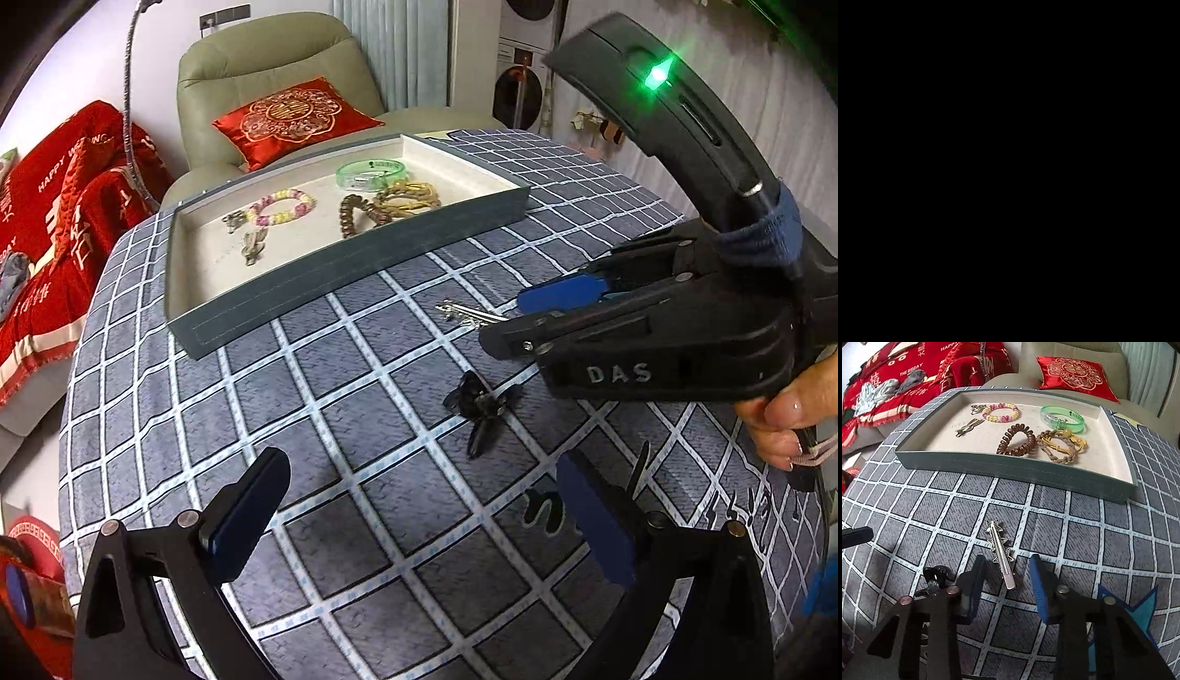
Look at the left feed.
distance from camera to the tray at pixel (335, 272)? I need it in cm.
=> 19.0
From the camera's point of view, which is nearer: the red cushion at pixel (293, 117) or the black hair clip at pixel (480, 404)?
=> black hair clip
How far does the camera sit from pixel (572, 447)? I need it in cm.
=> 14.0
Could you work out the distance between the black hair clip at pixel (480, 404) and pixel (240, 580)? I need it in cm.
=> 13.4
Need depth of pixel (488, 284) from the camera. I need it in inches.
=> 8.1
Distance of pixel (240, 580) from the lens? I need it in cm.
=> 9.8
